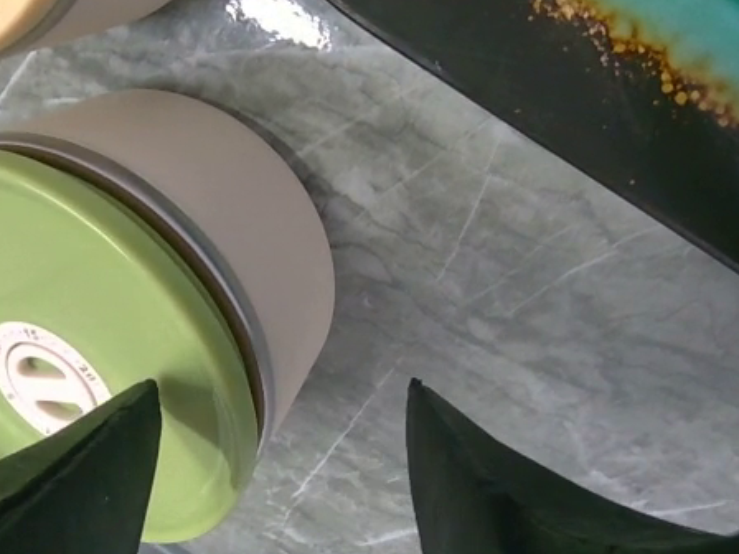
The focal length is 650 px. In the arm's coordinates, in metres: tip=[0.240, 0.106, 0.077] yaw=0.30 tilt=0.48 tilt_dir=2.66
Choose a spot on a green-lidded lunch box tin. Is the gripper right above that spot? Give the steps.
Green-lidded lunch box tin: pixel (60, 328)
Going straight down, the gripper lands at: (284, 391)
Gap right in the image ≈ -0.057 m
Gap up in the image ≈ 0.009 m
Image right, in the arm's axes = (cos(yaw), sin(yaw)) = (cos(0.30), sin(0.30)) = (0.955, 0.296)
Image up, in the arm's axes = (-sin(yaw), cos(yaw)) = (-0.296, 0.955)
Move = gap right × image right + gap up × image up = -0.057 × (0.955, 0.296) + 0.009 × (-0.296, 0.955) = (-0.057, -0.008) m
Goal = tip + move = (0.240, 0.106) + (-0.057, -0.008) = (0.183, 0.098) m
Length of the move = √((-0.057)² + (-0.008)²) = 0.058 m
Lined up (within 0.02 m)? 0.058 ≥ 0.02, so no
